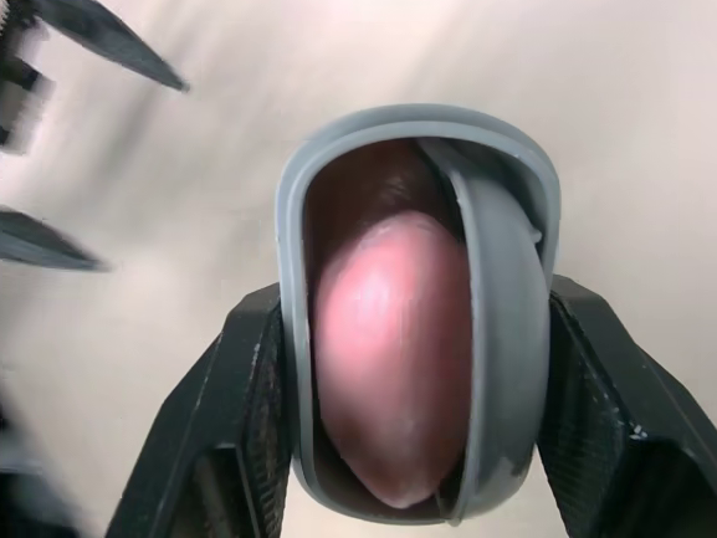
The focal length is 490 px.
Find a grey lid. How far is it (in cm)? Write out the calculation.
Pixel: (502, 177)
Edge pixels: (282, 314), (547, 314)
Size in pixels = 547 - 282 = 265 px
True size: about 3.6 cm
Distance from the camera = focal length * true size / size in pixels = 490 * 3.6 / 265 = 6.7 cm
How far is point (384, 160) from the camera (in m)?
0.08
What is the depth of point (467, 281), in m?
0.07
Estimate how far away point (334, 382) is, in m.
0.07
